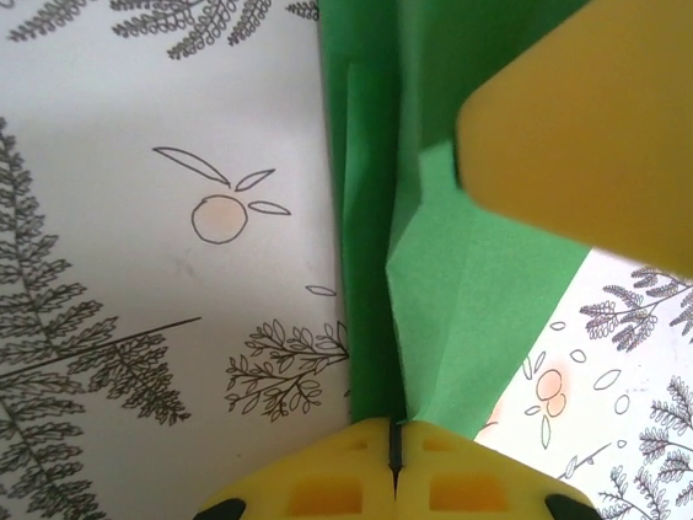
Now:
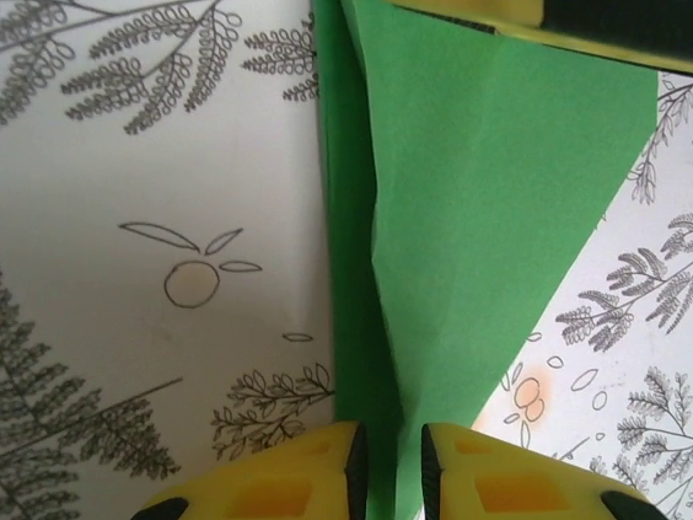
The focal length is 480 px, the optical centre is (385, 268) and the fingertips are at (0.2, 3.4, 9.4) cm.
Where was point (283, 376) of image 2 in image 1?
[303, 330]
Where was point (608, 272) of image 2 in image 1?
[633, 268]
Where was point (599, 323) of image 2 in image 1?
[622, 321]
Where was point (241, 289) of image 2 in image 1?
[268, 232]
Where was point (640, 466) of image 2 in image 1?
[662, 483]
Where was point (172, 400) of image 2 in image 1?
[188, 339]
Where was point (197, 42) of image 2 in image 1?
out of view
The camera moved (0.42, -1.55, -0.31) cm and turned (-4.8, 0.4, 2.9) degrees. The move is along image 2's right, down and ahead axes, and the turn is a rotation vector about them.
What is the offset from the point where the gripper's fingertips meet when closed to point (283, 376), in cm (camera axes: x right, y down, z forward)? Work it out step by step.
Same point in image 1: (303, 330)
Lens distortion: small
Corrected for the turn = (303, 330) rotated by (4.8, -0.4, -2.9) degrees = (302, 294)
Parallax in y = 294 - 376 = -82 px
Pixels from centre = 294 - 268 = 26 px
Depth = (focal length · move down - pixels from centre · move ahead) / parallax = (480 · (-1.55) - 26 · (-0.31)) / (-82) = (-744 - (-8.06)) / (-82) = -735.94 / (-82) = 9.0 cm
Right of the camera = (x - centre x) · depth / focal length = (283 - 385) · 9.0 / 480 = -1.9 cm
Down from the camera = (y - centre y) · depth / focal length = (376 - 268) · 9.0 / 480 = 2.0 cm
From the fingertips = (right, down, depth) - fingertips = (-1.9, 2.0, 9.0) - (0.2, 3.4, 9.4) = (-2.1, -1.4, -0.4) cm
Between the fingers? maybe
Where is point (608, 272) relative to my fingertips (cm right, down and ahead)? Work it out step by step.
Same point in image 1: (633, 268)
Lens distortion: small
Corrected for the turn = (633, 268) rotated by (4.8, -0.4, -2.9) degrees = (629, 215)
Parallax in y = 215 - 272 = -57 px
Pixels from centre = 215 - 268 = -53 px
Depth = (focal length · move down - pixels from centre · move ahead) / parallax = (480 · (-1.55) - (-53) · (-0.31)) / (-57) = (-744 - 16.43) / (-57) = -760.43 / (-57) = 13.3 cm
Right of the camera = (x - centre x) · depth / focal length = (608 - 385) · 13.3 / 480 = 6.2 cm
Down from the camera = (y - centre y) · depth / focal length = (272 - 268) · 13.3 / 480 = 0.1 cm
From the fingertips = (right, down, depth) - fingertips = (6.2, 0.1, 13.3) - (0.2, 3.4, 9.4) = (6.0, -3.3, 3.9) cm
Between the fingers? no
